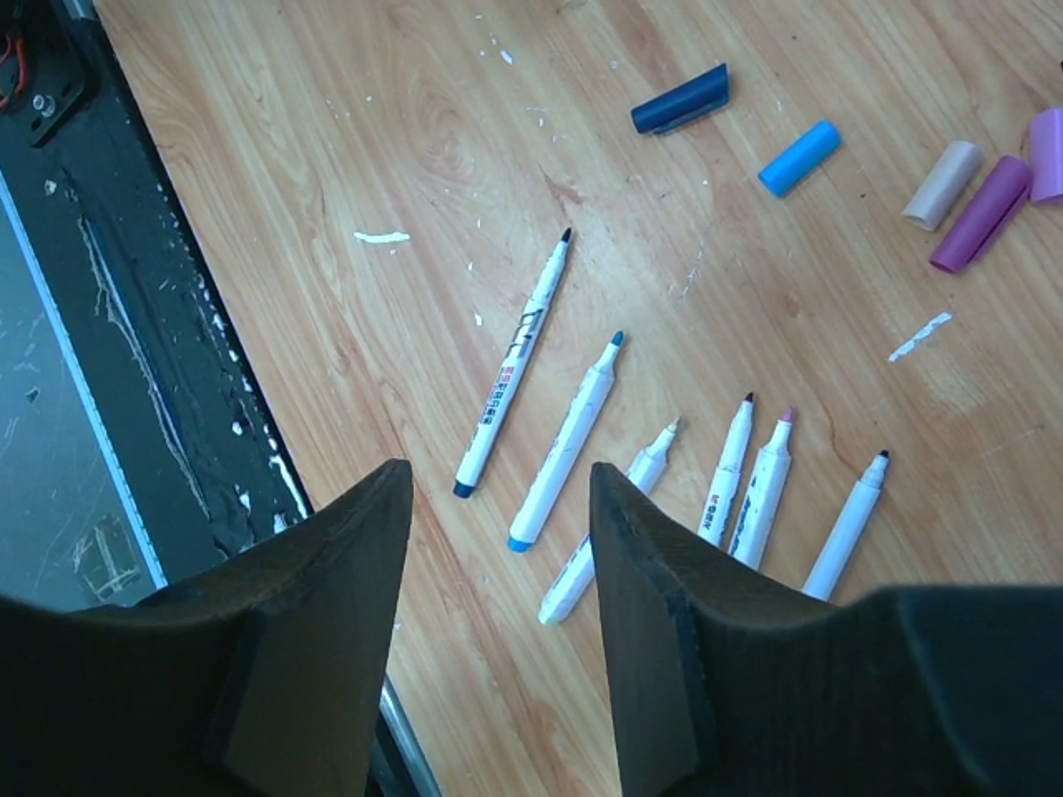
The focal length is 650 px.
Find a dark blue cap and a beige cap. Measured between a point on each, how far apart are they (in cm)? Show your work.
Dark blue cap: pixel (706, 92), depth ≈ 26.3 cm
Beige cap: pixel (957, 165), depth ≈ 23.1 cm
Offset across the image ≈ 9.1 cm
Depth offset = 26.3 - 23.1 = 3.2 cm
Straight-line distance = sqrt(offset across the image^2 + depth offset^2) = sqrt(9.1^2 + 3.2^2) = 9.6 cm
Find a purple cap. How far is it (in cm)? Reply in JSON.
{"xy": [1002, 195], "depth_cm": 22.5}
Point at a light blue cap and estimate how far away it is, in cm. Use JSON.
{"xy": [809, 150], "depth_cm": 24.9}
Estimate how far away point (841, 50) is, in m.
0.25
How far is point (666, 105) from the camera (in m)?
0.27
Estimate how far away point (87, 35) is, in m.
0.41
